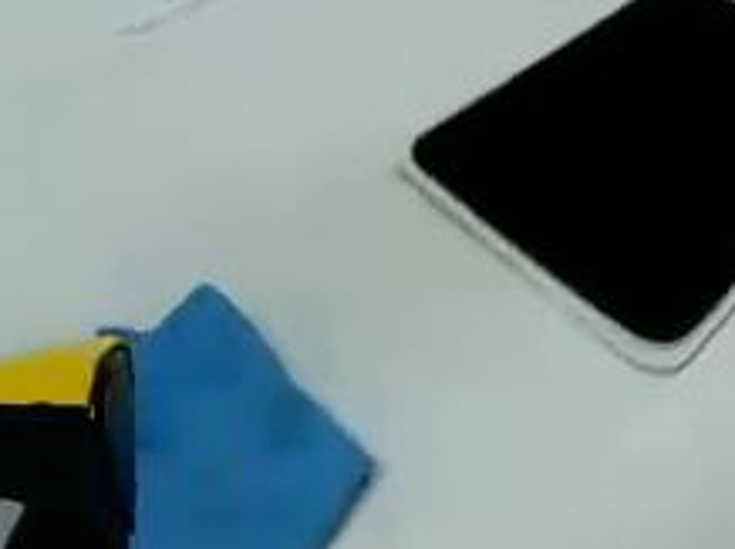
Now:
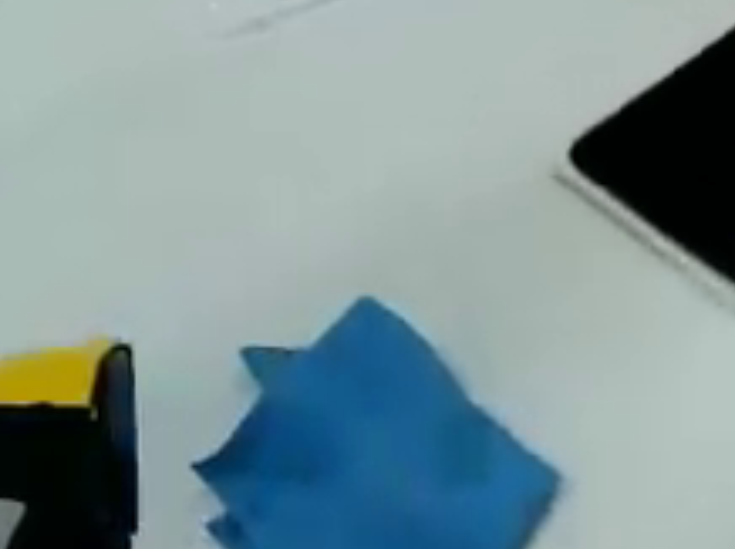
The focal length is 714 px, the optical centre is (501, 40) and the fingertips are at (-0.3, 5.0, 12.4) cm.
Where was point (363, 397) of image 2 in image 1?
[199, 377]
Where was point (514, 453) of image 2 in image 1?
[334, 436]
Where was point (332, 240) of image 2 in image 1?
[194, 233]
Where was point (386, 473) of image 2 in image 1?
[217, 450]
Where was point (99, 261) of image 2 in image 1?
[0, 255]
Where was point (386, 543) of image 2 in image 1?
[216, 516]
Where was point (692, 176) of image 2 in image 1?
[535, 173]
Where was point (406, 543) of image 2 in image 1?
[233, 517]
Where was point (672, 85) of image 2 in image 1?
[524, 82]
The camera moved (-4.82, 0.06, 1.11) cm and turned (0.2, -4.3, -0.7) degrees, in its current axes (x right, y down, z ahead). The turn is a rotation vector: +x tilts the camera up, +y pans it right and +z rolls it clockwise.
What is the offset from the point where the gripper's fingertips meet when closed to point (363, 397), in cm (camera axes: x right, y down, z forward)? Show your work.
Same point in image 1: (199, 377)
Lens distortion: too large to triangulate
Depth ≈ 21.9 cm
Right of the camera ≈ -4.7 cm
Down from the camera ≈ 12.2 cm
From the fingertips = (right, down, depth) − fingertips = (-4.7, 12.2, 21.9) − (-0.3, 5.0, 12.4) = (-4.4, 7.2, 9.5) cm
Would closing now pinch that exact spot? no
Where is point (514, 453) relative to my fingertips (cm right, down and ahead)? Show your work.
Same point in image 1: (334, 436)
Lens distortion: too large to triangulate
Depth ≈ 20.9 cm
Right of the camera ≈ 0.4 cm
Down from the camera ≈ 13.7 cm
From the fingertips = (right, down, depth) − fingertips = (0.4, 13.7, 20.9) − (-0.3, 5.0, 12.4) = (0.7, 8.7, 8.5) cm
Would closing now pinch that exact spot? no
